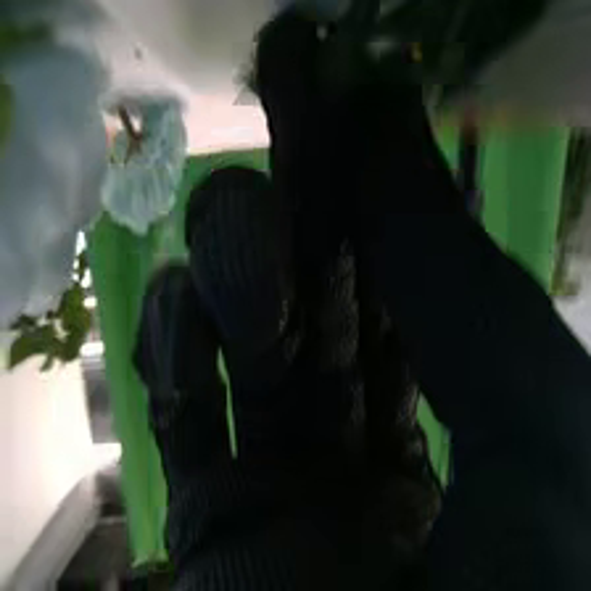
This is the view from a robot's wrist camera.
[request] distance the spot at pixel x=138, y=415 and the pale blossom at x=143, y=164
(Unit: feet)
[reply] 4.6
[request] Camera-to-pale blossom at x=143, y=164 range? (Unit: feet)
[reply] 0.4
[request] how much deeper in the frame is the spot at pixel x=64, y=499 than the spot at pixel x=30, y=436
(Unit: feet)
[reply] 1.5
